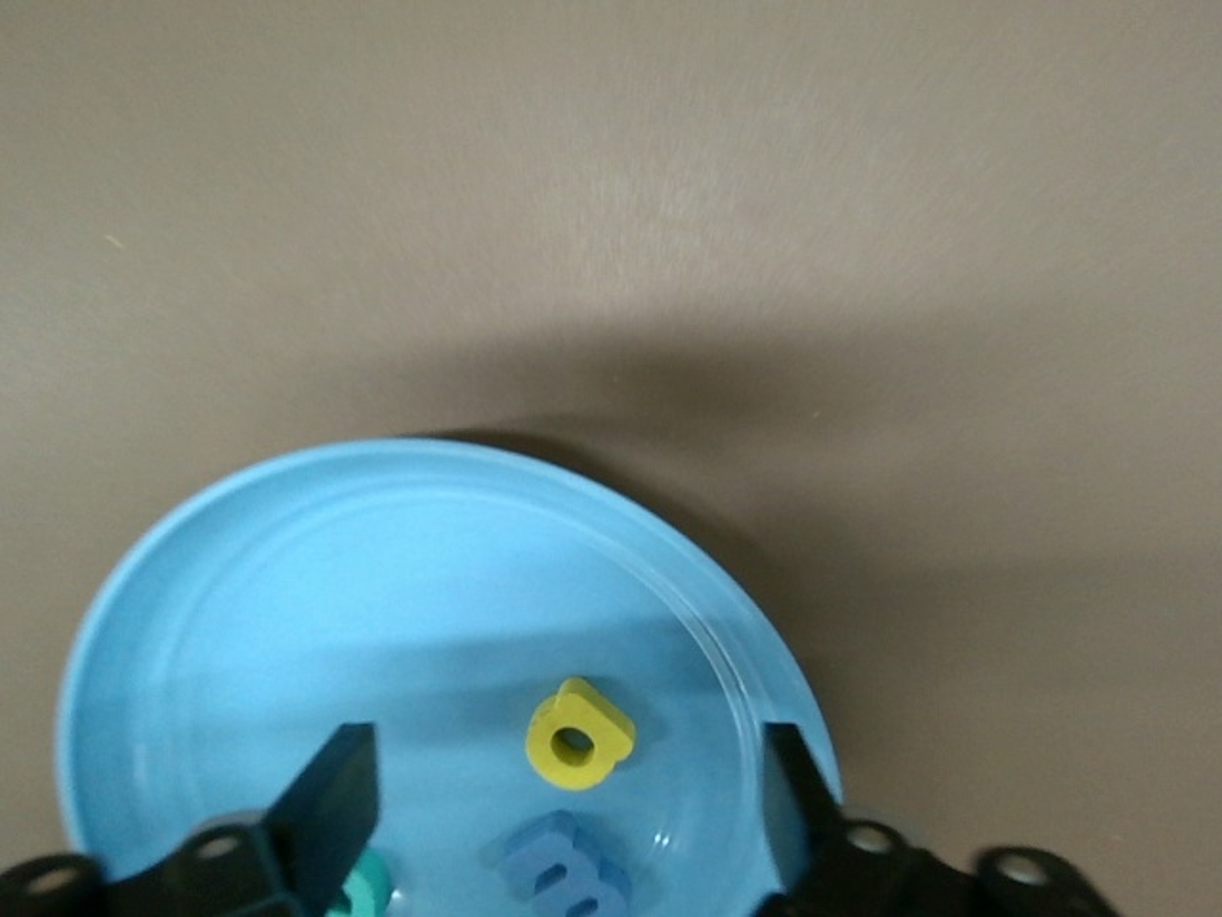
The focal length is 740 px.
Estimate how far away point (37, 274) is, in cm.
18.8
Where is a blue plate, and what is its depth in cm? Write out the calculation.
Position in the image: (417, 587)
Edges: (83, 630), (826, 734)
Span in the image = √((826 − 83)² + (734 − 630)²) = 750 px
Actual span ≈ 17.9 cm
Depth = focal length × actual span / span in the image = 740 × 17.9 / 750 = 17.7 cm
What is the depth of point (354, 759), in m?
0.139
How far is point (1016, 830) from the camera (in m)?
0.201
